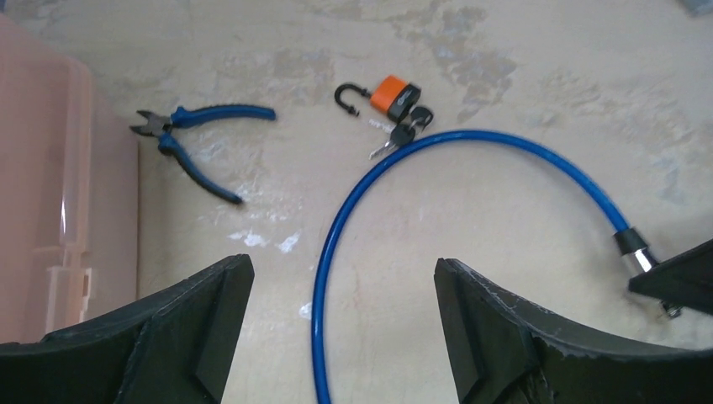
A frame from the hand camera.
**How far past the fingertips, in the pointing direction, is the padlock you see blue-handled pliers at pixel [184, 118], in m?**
approx. 0.247 m

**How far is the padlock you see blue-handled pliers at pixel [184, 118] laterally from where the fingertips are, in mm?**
183 mm left

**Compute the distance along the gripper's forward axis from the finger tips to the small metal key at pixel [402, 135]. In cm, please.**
approx. 24.2 cm

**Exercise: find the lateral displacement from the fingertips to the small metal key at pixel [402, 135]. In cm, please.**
5.2 cm right

